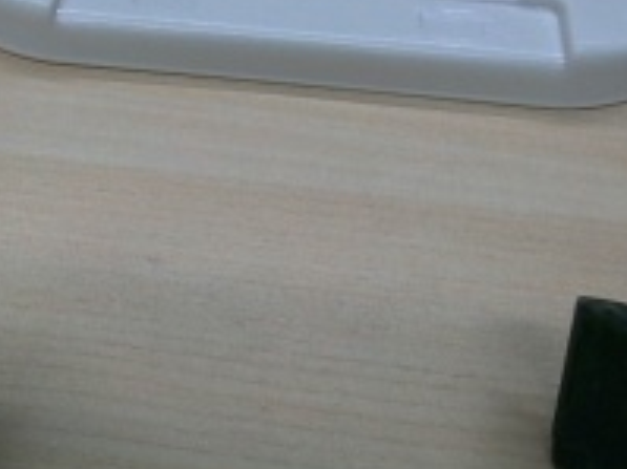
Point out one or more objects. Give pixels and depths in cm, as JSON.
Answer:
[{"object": "white lid", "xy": [316, 11], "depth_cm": 13.0}]

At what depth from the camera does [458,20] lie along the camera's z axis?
0.435ft

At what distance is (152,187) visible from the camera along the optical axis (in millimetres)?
117

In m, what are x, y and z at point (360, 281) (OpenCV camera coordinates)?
(0.007, 0.008, 0.113)

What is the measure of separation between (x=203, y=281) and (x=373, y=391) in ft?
0.103

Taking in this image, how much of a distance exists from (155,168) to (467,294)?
0.056m

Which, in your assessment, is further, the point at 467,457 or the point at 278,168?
the point at 278,168

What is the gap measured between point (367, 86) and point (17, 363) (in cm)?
8.1

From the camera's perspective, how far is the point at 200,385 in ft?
0.326

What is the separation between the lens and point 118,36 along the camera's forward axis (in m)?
0.124

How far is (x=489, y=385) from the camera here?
4.21 inches

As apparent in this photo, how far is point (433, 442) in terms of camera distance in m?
0.101

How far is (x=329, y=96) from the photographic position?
0.134 metres

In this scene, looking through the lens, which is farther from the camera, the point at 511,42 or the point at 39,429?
the point at 511,42

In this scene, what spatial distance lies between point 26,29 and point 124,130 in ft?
0.088

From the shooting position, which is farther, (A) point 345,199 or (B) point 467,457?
(A) point 345,199

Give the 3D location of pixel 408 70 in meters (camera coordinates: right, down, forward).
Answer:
(0.016, -0.030, 0.131)

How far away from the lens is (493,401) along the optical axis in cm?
10.6
